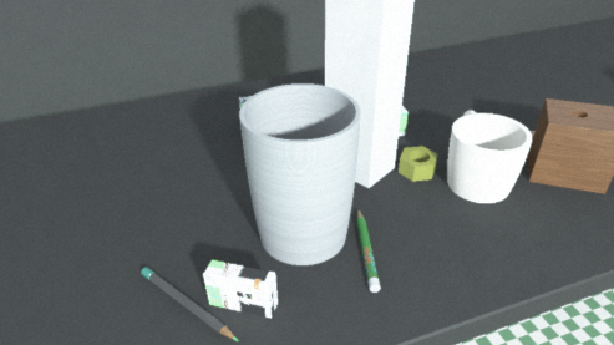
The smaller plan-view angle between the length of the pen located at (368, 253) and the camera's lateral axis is 87 deg.
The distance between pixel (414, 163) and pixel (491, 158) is 9.0 cm.
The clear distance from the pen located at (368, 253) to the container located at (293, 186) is 1.1 cm.
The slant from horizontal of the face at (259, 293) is 90 deg.
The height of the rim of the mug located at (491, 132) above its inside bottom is 6.3 cm.
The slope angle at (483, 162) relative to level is 88 deg.
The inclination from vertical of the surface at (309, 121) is 1 deg.
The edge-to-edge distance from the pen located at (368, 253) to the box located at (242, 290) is 8.1 cm.
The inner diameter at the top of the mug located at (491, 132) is 7.0 cm.
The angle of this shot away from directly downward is 55 deg.
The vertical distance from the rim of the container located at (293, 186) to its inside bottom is 13.0 cm.
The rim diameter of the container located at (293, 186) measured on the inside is 9.2 cm.
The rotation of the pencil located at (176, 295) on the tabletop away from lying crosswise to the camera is 39 deg.
